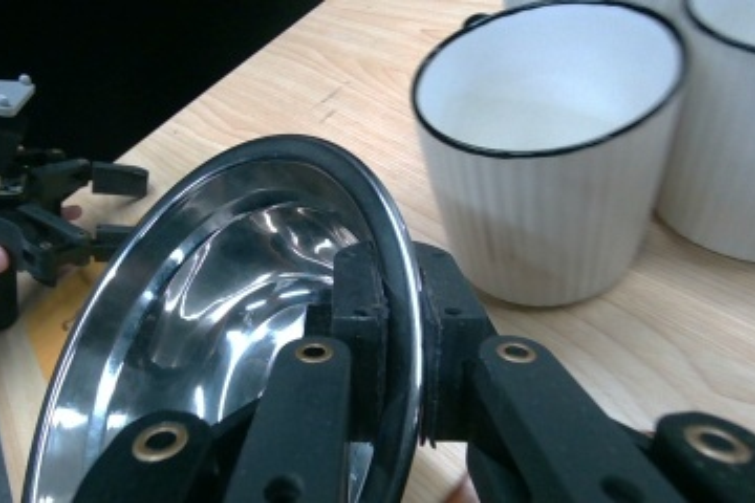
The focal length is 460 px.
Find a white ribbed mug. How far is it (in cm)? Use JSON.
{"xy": [546, 91], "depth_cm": 19.2}
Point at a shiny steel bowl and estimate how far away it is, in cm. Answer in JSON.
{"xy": [217, 273], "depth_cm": 17.7}
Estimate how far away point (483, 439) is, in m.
0.07
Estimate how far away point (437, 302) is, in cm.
8.3
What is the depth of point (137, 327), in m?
0.17
